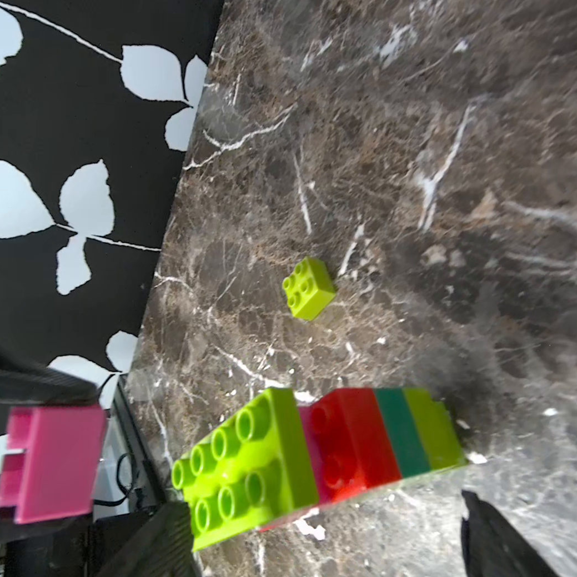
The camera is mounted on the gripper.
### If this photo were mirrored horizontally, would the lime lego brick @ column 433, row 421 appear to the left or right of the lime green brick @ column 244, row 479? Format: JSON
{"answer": "left"}

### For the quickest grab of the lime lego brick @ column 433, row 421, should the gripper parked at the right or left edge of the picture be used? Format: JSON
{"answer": "right"}

